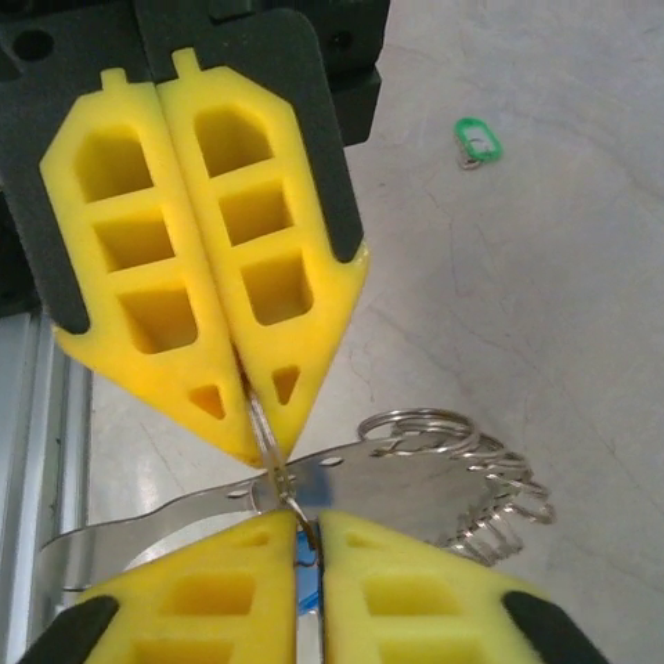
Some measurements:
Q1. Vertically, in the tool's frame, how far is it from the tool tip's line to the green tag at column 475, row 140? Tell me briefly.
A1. A correction of 1.1 inches up.

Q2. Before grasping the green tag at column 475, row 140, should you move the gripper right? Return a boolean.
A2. true

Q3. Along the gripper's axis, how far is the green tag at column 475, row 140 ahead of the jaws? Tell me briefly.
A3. Around 13.0 inches forward.

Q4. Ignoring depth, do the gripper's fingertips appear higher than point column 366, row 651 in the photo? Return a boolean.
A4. True.

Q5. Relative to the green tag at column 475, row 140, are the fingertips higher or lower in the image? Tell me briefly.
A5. The fingertips are lower in the image.

